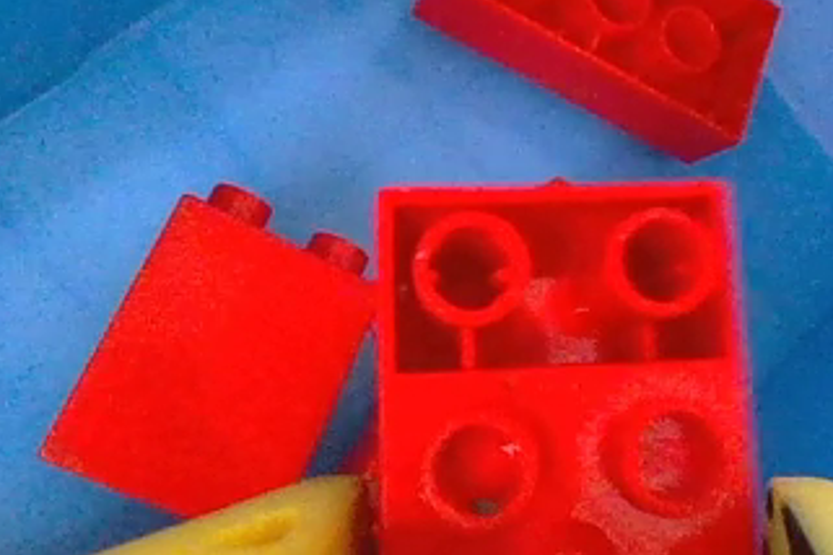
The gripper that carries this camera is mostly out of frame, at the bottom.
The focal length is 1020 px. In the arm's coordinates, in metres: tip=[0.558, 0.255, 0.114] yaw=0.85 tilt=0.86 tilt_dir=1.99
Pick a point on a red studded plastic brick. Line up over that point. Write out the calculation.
Red studded plastic brick: at (567, 483)
Spot straight below the gripper: (570, 532)
Offset right in the picture ≈ -0.005 m
Offset up in the picture ≈ 0.005 m
Picture right, in the arm's axes = (cos(yaw), sin(yaw)) = (cos(0.85), sin(0.85)) = (0.660, 0.751)
Picture up, in the arm's axes = (-sin(yaw), cos(yaw)) = (-0.751, 0.660)
Move = offset right × picture right + offset up × picture up = -0.005 × (0.660, 0.751) + 0.005 × (-0.751, 0.660) = (-0.007, 0.000) m
Target = tip + move = (0.558, 0.255) + (-0.007, 0.000) = (0.551, 0.255) m
Distance to move = √((-0.007)² + 0.000²) = 0.007 m
Lined up before moving (within 0.02 m)? 0.007 < 0.02, so yes
